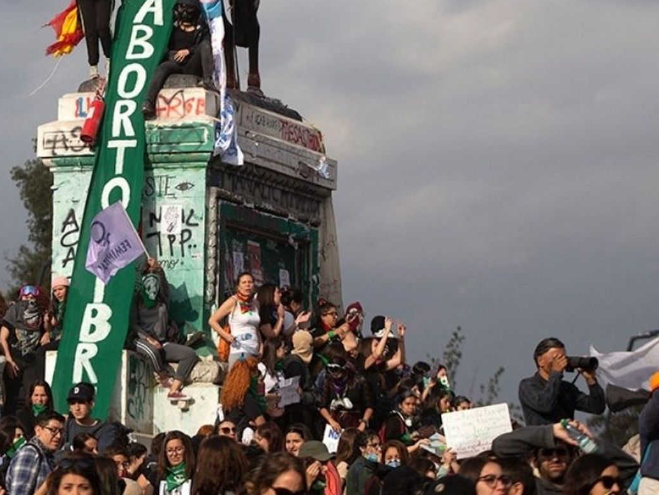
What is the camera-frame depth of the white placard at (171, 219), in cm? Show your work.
Edges: (171, 204), (171, 234)
True span across the view ≈ 31.5 cm
Span in pixels = 234 − 204 = 30 px
Focal length ≈ 2310 px
Depth = focal length × true span / span in pixels = 2310 × 31.5 / 30 = 2425.5 cm
